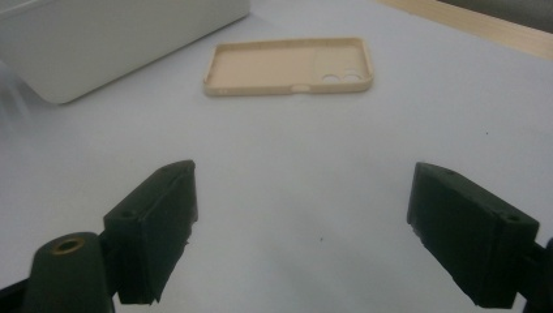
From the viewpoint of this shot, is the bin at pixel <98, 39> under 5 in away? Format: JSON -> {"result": false}
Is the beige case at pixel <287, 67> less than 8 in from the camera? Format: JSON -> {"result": false}
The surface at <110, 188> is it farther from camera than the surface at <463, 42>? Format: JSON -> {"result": false}
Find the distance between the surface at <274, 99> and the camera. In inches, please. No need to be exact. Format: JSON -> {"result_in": 11}
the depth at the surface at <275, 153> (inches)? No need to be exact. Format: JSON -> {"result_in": 9}
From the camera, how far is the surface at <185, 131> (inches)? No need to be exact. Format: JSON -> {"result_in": 10}
